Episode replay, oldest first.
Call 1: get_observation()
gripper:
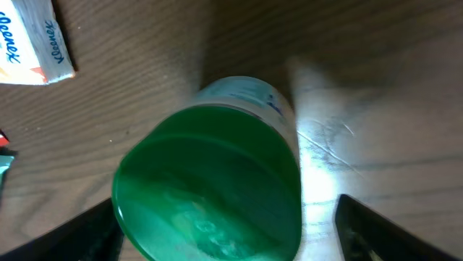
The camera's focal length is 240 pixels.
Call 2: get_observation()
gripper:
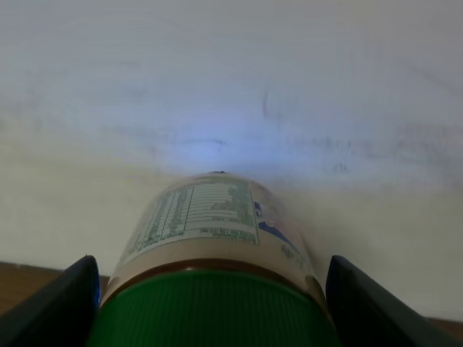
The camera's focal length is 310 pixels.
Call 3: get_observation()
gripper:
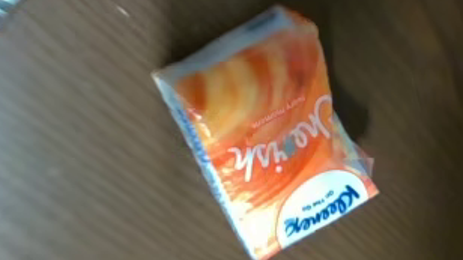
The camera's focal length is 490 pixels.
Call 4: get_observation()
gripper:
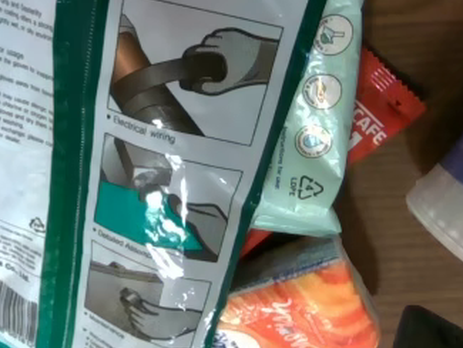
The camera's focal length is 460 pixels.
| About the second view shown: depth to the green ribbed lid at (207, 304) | 6.3 centimetres |
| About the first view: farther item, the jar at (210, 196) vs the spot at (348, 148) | the spot at (348, 148) |
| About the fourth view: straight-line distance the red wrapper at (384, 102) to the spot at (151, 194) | 9.3 centimetres |
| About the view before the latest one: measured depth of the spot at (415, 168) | 21.9 centimetres |
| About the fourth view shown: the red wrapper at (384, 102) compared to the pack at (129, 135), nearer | the pack |
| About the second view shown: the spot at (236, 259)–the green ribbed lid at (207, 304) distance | 1.4 centimetres |
